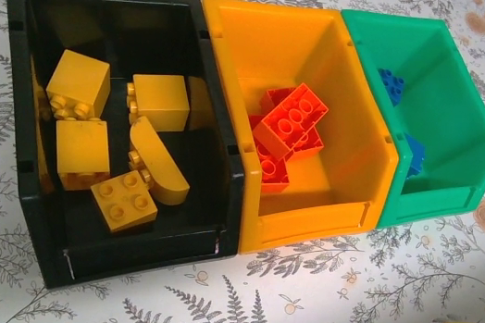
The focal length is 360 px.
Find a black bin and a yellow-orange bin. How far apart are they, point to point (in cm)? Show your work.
Black bin: pixel (141, 32), depth ≈ 25.9 cm
Yellow-orange bin: pixel (268, 46), depth ≈ 30.4 cm
Offset across the image ≈ 9.6 cm
Depth offset = 30.4 - 25.9 = 4.5 cm
Total distance = √(offset across the image² + depth offset²) = √(9.6² + 4.5²) = 10.6 cm
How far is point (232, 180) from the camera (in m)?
0.217
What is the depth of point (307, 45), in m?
0.314
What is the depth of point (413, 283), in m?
0.327
